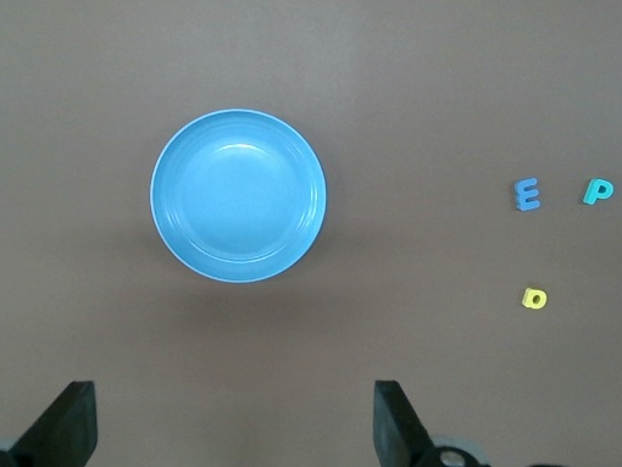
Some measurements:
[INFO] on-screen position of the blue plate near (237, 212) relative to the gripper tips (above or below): above
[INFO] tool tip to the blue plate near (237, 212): 39.4 cm
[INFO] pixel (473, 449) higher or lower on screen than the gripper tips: lower
